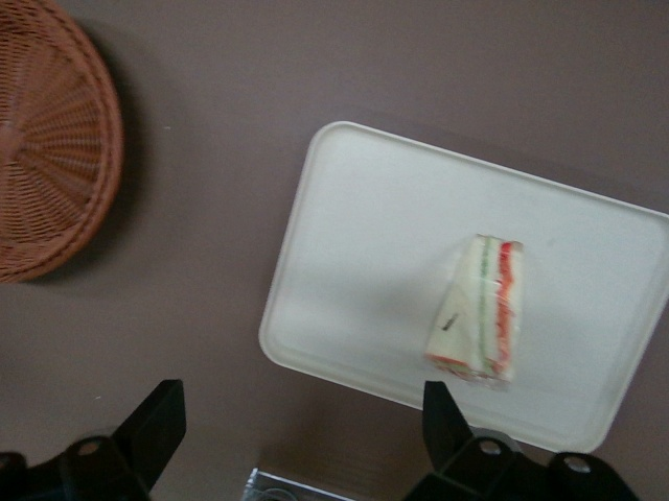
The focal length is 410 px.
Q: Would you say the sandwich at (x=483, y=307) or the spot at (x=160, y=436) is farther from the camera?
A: The sandwich at (x=483, y=307).
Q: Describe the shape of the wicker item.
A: Round
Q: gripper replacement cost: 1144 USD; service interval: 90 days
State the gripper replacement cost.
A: The gripper replacement cost is 1144 USD.
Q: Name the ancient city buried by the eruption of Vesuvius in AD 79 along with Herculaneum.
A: Pompeii
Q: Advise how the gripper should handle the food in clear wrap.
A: Grip gently to avoid squashing it
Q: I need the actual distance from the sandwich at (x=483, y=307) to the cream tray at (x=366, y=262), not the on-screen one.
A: ~12.4 cm.
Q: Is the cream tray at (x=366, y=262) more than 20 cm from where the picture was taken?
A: Yes.
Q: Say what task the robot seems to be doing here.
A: Moving a wrapped sandwich
